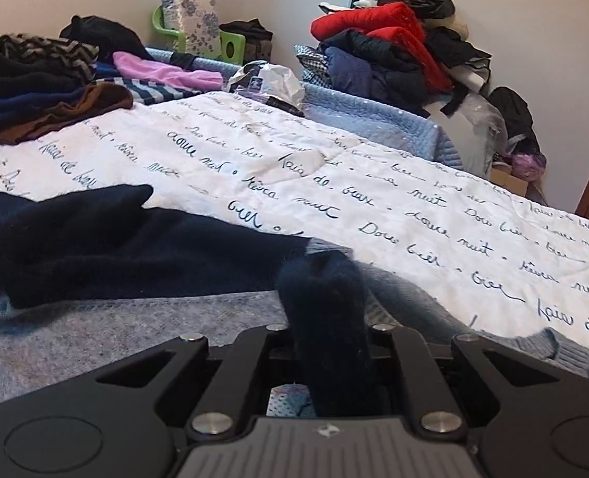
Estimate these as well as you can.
the surface at (30, 363) depth estimate: 147 millimetres.
the surface at (204, 309) to the surface at (534, 344) straight line: 207 millimetres.
3D distance between the surface at (99, 29) and the surface at (488, 171): 1746 millimetres.
estimated 3D distance, the surface at (97, 30) to the surface at (30, 363): 1025 millimetres.
camera-to-surface at (99, 29) distance: 857 millimetres.
camera depth of the surface at (534, 344): 214 millimetres.
the surface at (488, 171) distance from lens: 1724 millimetres.
the surface at (100, 322) depth value: 182 millimetres.
